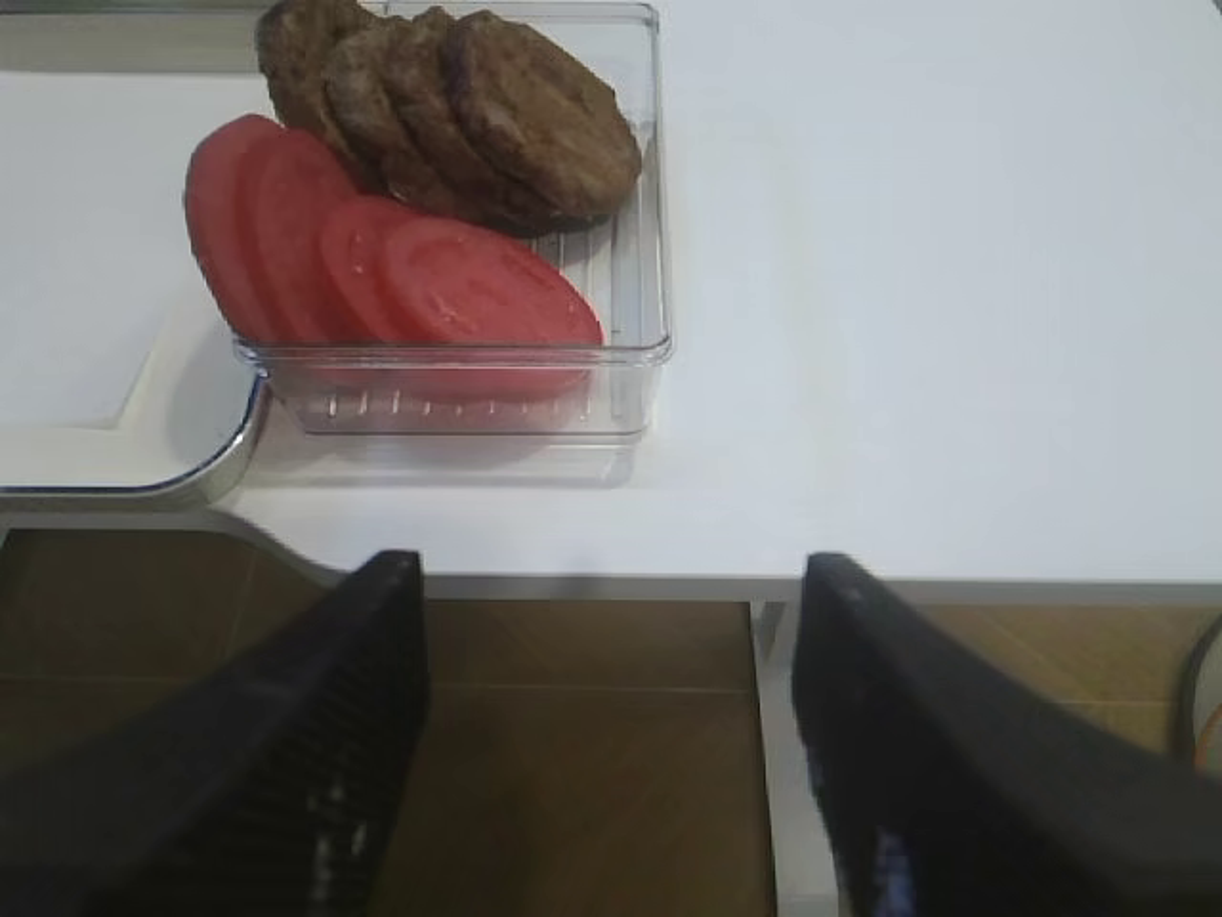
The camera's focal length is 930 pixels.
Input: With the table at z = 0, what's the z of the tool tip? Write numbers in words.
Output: Fifteen centimetres.
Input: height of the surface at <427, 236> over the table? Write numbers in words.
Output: Four centimetres.
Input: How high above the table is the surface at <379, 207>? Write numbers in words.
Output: Four centimetres.
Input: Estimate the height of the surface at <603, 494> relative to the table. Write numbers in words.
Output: Zero centimetres.
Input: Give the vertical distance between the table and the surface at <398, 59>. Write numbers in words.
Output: Six centimetres.
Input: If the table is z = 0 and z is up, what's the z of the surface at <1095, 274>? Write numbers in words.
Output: Zero centimetres.
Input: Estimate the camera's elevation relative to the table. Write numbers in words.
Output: Twenty-seven centimetres.
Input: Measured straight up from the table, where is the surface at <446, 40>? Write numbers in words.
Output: Six centimetres.
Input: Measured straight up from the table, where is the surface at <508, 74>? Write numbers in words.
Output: Five centimetres.
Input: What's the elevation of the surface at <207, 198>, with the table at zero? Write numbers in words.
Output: Eight centimetres.
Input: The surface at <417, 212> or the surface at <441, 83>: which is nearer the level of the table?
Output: The surface at <417, 212>.
